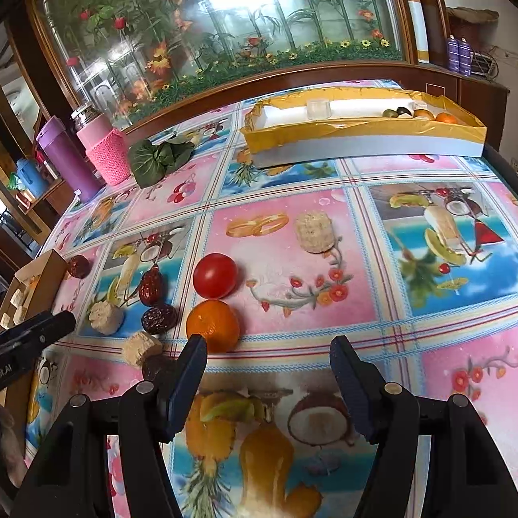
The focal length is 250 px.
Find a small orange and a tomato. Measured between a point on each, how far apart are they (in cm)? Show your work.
Small orange: pixel (212, 319), depth ≈ 13.3 cm
Tomato: pixel (216, 270), depth ≈ 15.5 cm
Offset in the image plane ≈ 2.8 cm
Depth offset = 15.5 - 13.3 = 2.2 cm
Straight-line distance = sqrt(offset in the image plane^2 + depth offset^2) = sqrt(2.8^2 + 2.2^2) = 3.6 cm
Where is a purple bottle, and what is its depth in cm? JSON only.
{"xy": [79, 169], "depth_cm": 37.7}
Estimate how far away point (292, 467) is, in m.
0.096
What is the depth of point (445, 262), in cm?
13.7
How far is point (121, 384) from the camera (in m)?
0.148
